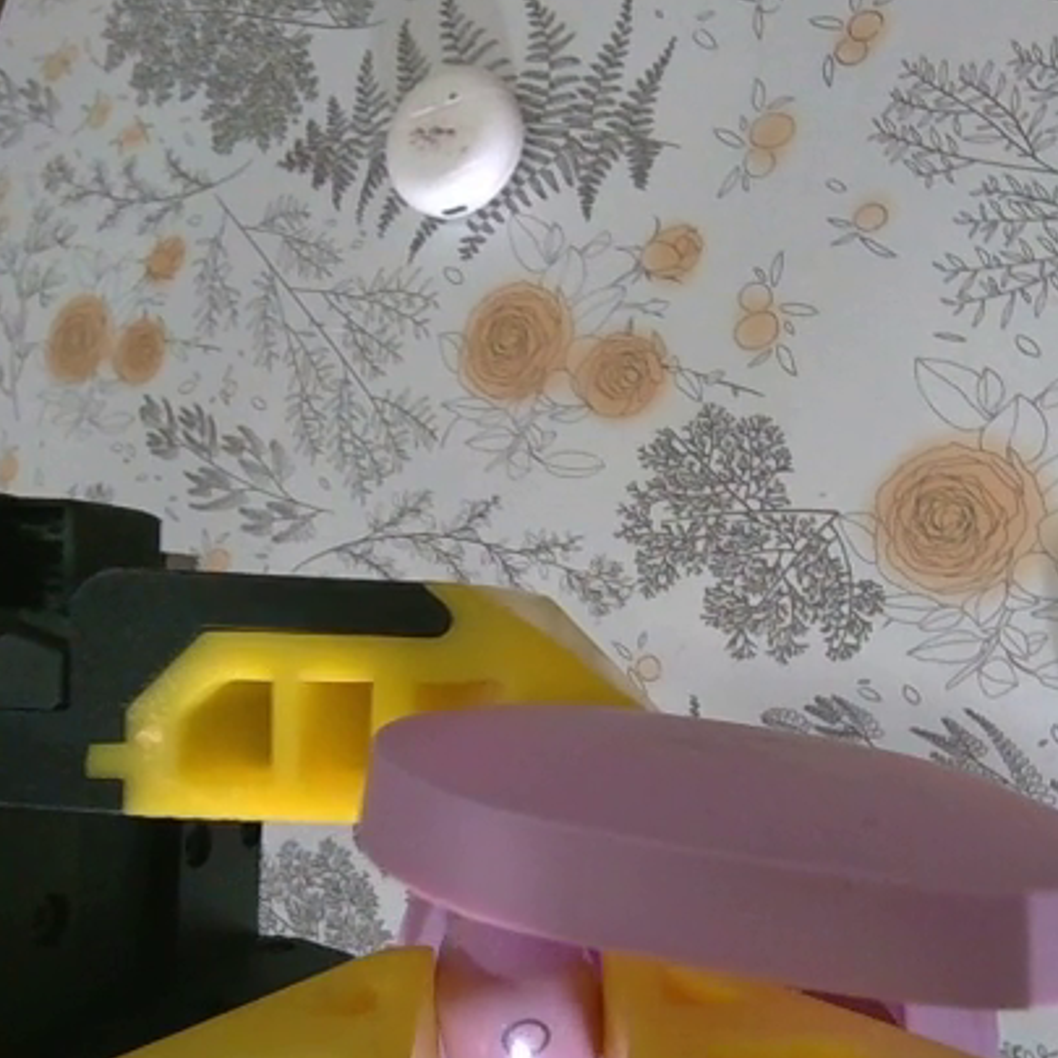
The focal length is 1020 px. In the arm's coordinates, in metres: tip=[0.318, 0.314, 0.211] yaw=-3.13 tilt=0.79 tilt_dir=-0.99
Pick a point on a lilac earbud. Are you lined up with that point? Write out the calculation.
Lilac earbud: at (521, 1046)
Where the gripper would land if it went straight down: (519, 993)
Offset right in the image ≈ 0.002 m
Offset up in the image ≈ -0.003 m
Image right, in the arm's axes = (cos(yaw), sin(yaw)) = (cos(-3.13), sin(-3.13)) = (-1.000, -0.012)
Image up, in the arm's axes = (-sin(yaw), cos(yaw)) = (0.012, -1.000)
Move = offset right * image right + offset up * image up = 0.002 * (-1.000, -0.012) + (-0.003) * (0.012, -1.000) = (-0.002, 0.003) m
New position = tip + move = (0.318, 0.314) + (-0.002, 0.003) = (0.316, 0.317) m
Distance to move = sqrt((-0.002)^2 + 0.003^2) = 0.004 m
Lined up (within 0.02 m)? 0.004 < 0.02, so yes
